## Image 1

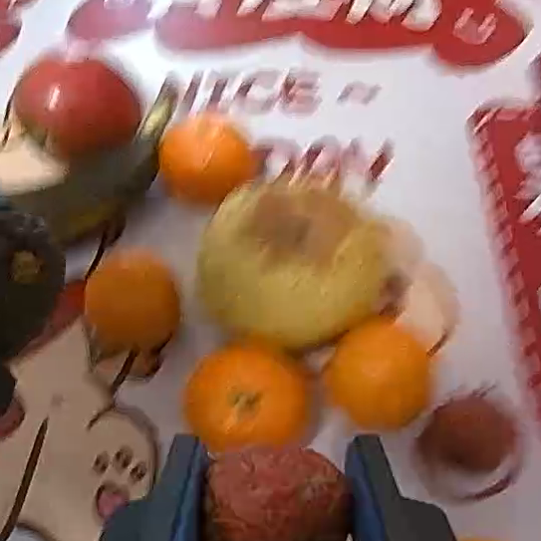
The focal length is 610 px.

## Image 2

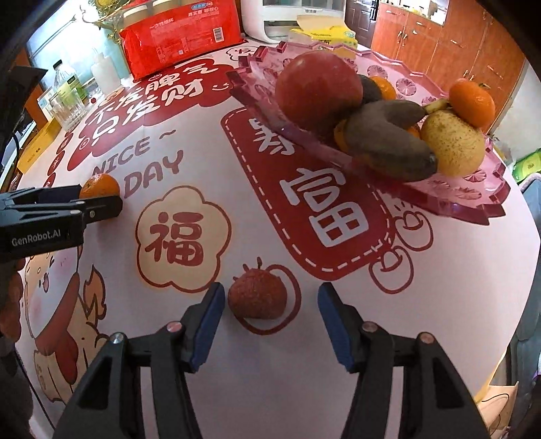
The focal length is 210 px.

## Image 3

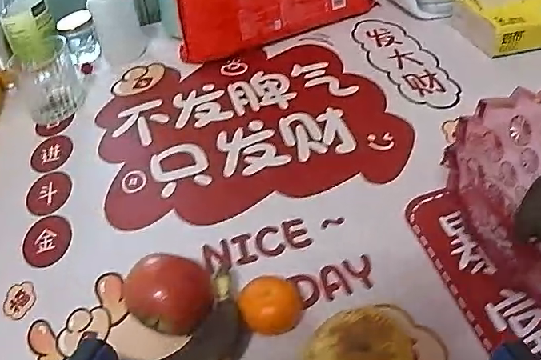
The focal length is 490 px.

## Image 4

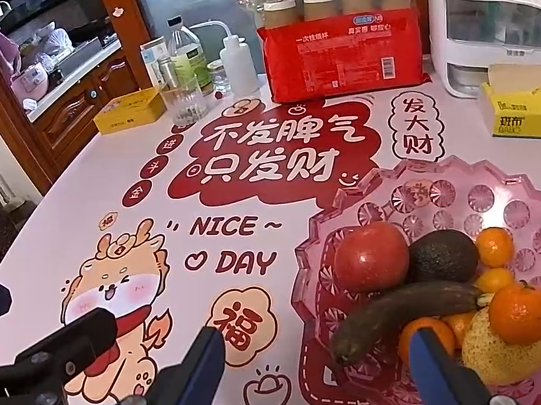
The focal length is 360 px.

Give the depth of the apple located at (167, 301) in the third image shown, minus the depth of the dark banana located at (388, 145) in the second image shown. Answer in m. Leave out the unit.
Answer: 0.253
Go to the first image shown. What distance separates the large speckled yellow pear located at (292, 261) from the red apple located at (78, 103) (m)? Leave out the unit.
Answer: 0.136
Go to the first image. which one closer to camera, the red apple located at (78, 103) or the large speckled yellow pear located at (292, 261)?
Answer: large speckled yellow pear
